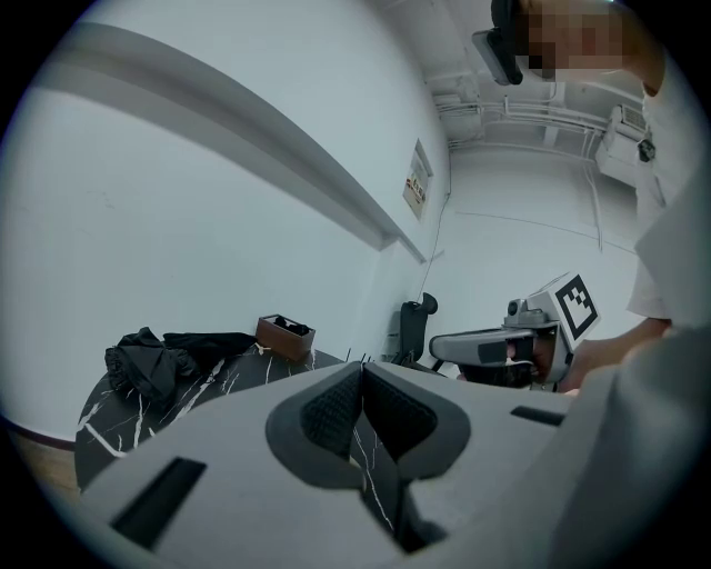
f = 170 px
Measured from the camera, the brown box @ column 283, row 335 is 22 in away.
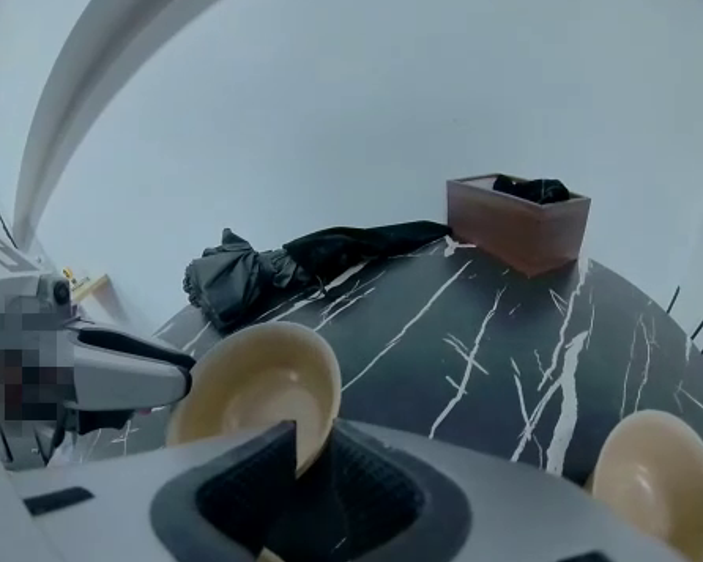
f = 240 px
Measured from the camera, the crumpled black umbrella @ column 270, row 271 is 14 in away.
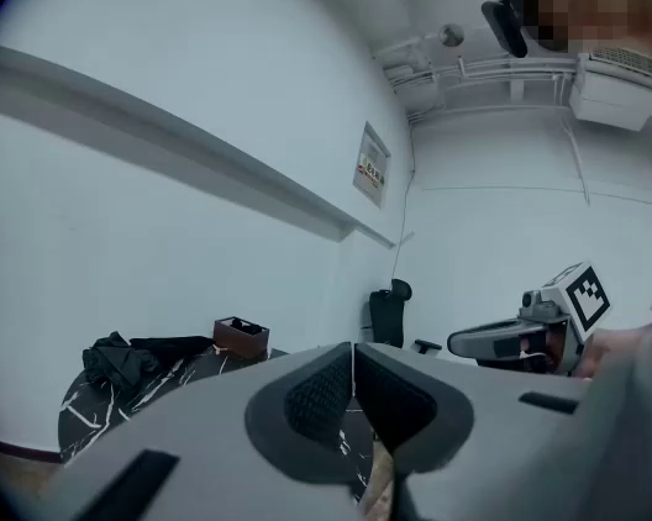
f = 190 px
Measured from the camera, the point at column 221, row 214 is 29 in away.
